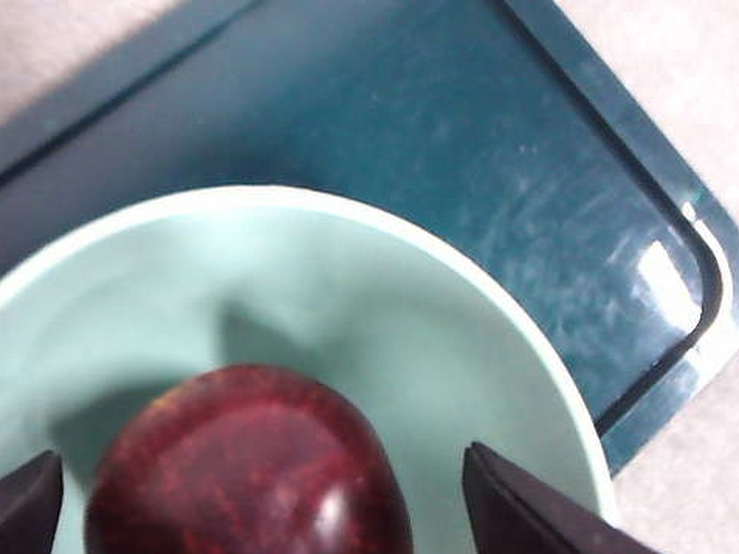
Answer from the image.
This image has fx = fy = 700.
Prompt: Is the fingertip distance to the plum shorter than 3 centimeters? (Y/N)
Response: Y

